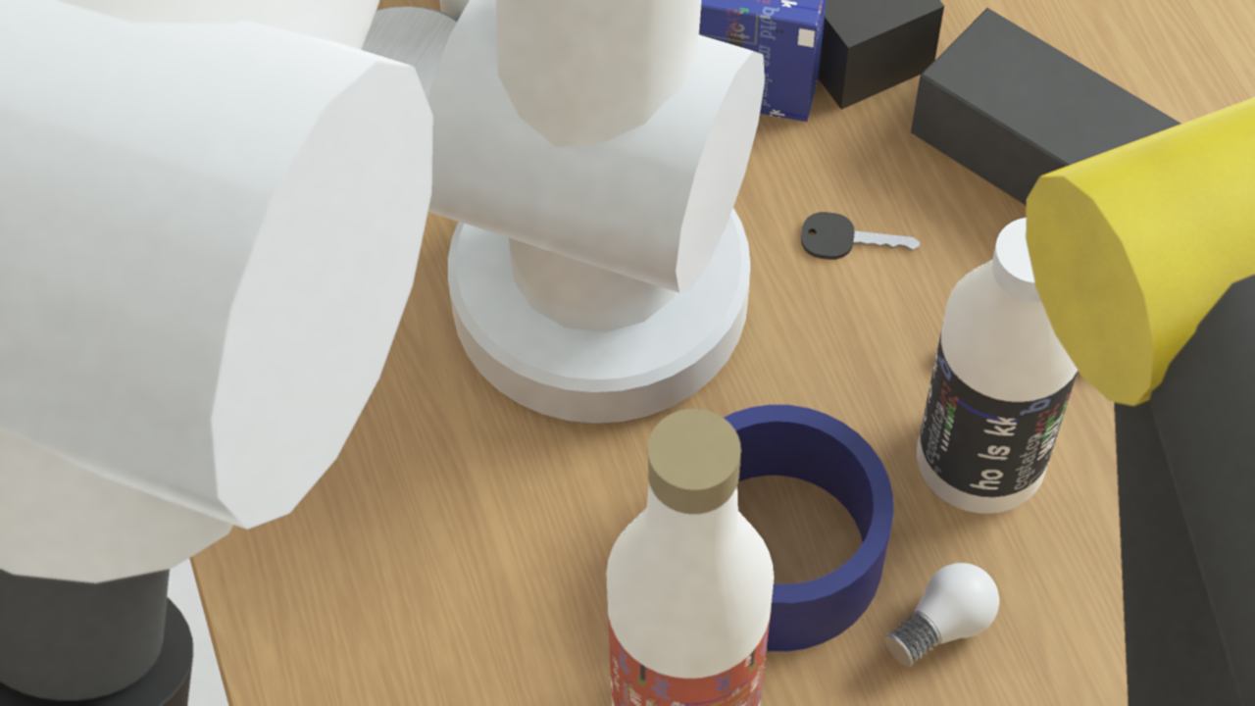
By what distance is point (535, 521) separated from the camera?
0.954 metres

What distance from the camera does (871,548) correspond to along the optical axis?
892 mm

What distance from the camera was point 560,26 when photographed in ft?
2.647

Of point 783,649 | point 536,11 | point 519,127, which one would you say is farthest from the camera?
point 783,649

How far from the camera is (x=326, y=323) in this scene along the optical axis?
1.531 ft

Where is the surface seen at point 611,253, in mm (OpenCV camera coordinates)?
(-6, -40, 879)

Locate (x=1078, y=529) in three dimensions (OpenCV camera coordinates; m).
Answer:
(0.195, 0.077, 0.949)

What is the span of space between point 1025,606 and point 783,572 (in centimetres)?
10.3

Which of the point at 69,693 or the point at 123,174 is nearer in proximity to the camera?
the point at 123,174

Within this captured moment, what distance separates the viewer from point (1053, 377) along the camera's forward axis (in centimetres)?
86.1

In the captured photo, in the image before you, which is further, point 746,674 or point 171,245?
point 746,674

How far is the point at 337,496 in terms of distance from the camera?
3.154 ft

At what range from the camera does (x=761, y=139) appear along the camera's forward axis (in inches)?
41.81

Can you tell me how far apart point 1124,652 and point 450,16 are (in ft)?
1.433

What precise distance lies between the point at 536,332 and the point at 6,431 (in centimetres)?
51.2

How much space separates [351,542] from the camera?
94.9cm

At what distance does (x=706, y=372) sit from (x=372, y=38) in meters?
0.237

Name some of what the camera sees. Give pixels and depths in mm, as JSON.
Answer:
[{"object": "block", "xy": [1023, 107], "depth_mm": 1013}, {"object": "bottle", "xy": [689, 578], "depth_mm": 749}]
